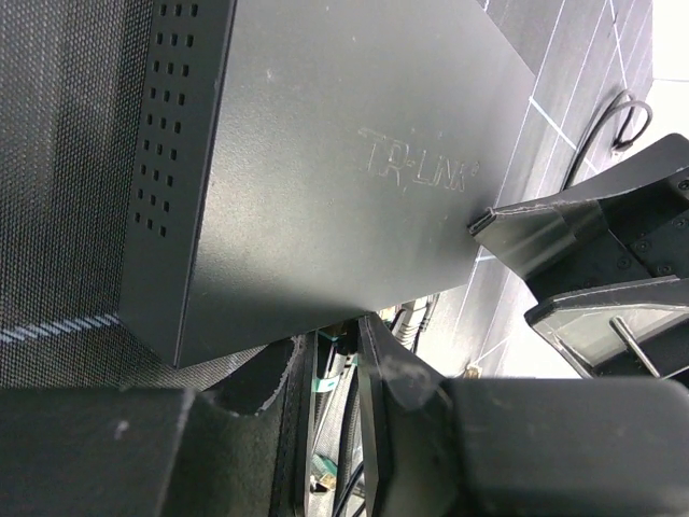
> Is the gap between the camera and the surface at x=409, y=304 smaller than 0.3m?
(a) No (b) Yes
b
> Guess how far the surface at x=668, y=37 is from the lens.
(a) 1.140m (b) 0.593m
b
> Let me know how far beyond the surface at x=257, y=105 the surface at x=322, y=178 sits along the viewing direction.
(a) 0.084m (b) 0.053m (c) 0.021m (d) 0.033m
c
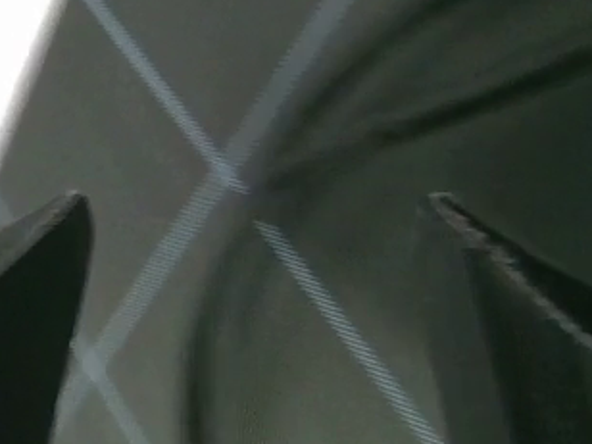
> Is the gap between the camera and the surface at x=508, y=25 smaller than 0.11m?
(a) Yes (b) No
b
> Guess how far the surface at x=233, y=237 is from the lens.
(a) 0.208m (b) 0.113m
a
